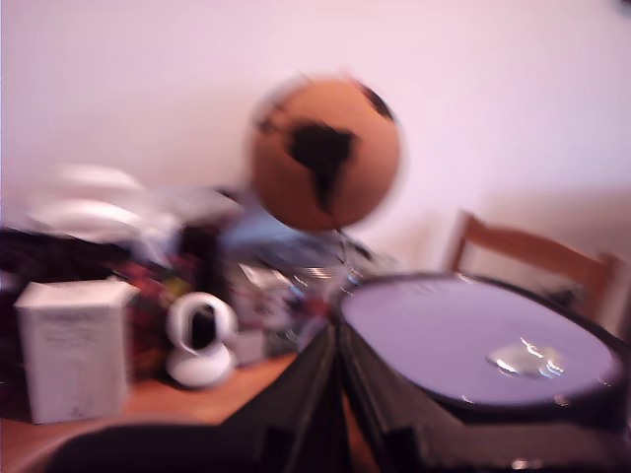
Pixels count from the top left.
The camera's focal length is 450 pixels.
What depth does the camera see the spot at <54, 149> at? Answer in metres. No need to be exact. 0.63
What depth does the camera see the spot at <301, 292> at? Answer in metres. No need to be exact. 0.63
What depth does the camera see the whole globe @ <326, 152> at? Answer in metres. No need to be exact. 0.60
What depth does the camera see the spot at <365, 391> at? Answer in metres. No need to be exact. 0.09
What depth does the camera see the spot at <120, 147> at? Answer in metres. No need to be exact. 0.65
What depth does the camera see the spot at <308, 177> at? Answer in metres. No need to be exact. 0.61
